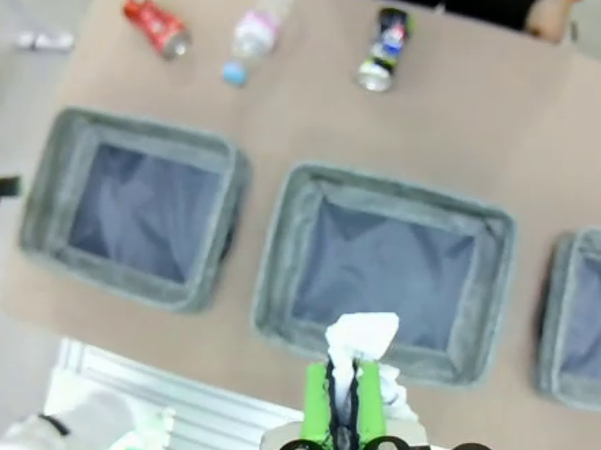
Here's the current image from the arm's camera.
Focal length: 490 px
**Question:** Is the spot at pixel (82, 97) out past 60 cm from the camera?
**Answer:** Yes

